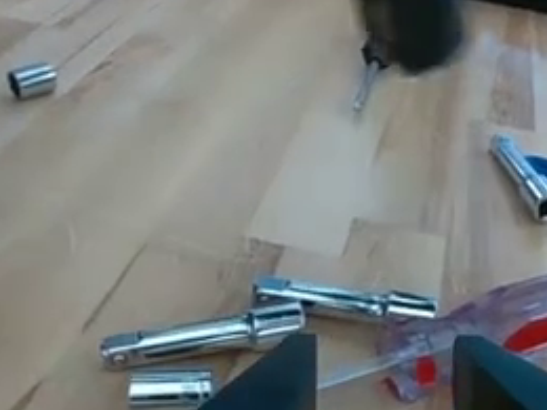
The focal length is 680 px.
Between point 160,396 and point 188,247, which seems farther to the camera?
point 188,247

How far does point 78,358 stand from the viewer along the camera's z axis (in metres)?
0.240

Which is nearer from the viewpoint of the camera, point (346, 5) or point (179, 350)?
point (179, 350)

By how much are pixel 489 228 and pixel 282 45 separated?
21.5 centimetres

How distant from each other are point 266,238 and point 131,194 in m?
0.068

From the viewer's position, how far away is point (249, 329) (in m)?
0.240

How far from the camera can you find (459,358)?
97mm

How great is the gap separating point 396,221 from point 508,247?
0.053 metres

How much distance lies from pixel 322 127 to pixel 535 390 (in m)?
0.313

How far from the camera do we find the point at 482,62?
477 mm

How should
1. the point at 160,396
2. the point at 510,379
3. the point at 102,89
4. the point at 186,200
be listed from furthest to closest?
the point at 102,89, the point at 186,200, the point at 160,396, the point at 510,379

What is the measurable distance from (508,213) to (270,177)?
4.67 inches

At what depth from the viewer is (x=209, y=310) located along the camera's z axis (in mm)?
263

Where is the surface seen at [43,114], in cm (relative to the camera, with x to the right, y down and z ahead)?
(-12.0, -4.7, 37.1)

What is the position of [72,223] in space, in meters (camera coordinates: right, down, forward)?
(-0.086, 0.008, 0.299)

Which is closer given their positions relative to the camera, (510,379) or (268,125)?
(510,379)

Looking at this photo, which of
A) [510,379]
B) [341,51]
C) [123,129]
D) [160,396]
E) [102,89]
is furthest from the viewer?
[341,51]

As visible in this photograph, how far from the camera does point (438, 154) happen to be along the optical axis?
370 mm

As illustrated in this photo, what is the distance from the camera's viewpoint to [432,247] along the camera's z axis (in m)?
0.304

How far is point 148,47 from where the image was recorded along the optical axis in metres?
0.450

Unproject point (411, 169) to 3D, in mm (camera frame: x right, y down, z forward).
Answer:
(73, -19, 356)

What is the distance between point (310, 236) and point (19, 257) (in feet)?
0.396

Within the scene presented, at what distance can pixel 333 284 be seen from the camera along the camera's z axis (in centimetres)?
28.0
